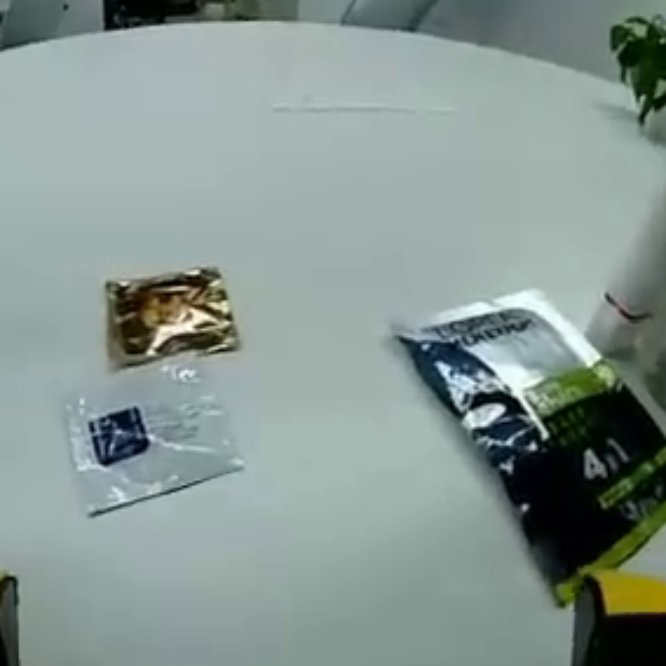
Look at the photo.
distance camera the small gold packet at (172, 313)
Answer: Roughly 0.248 m
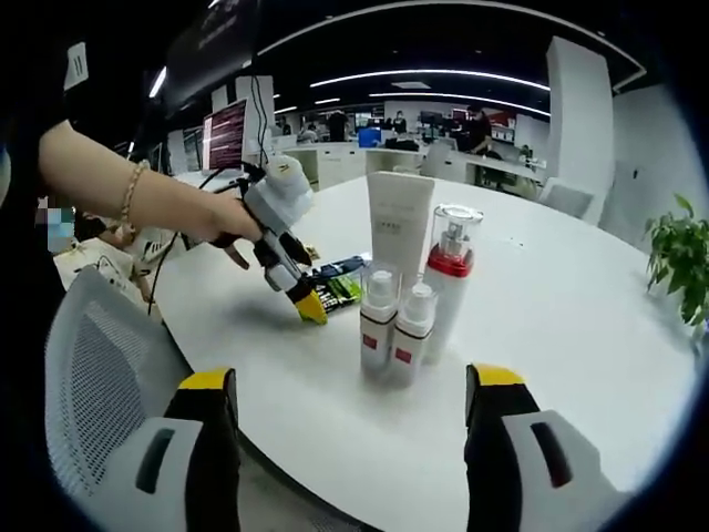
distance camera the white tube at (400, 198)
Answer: Roughly 0.189 m
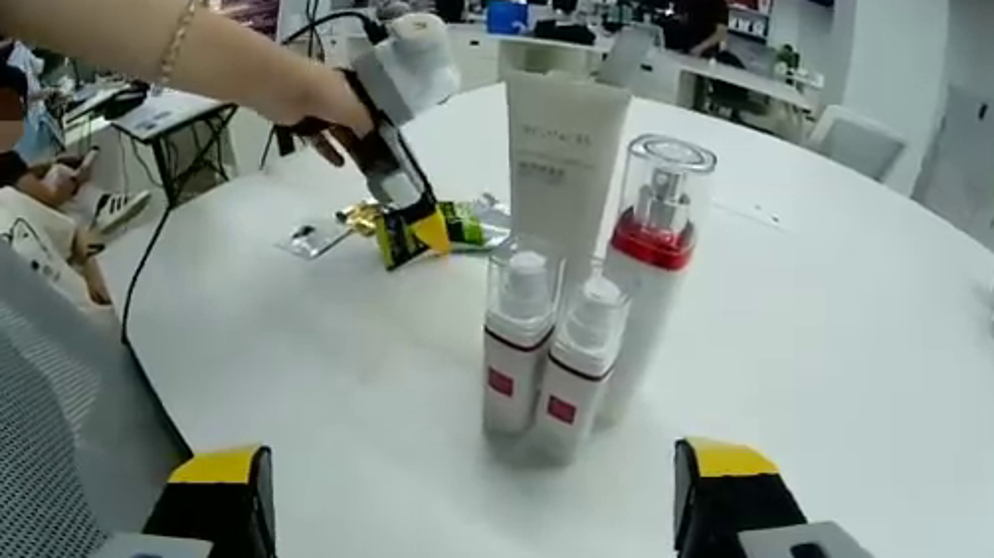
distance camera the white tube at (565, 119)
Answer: Roughly 0.181 m
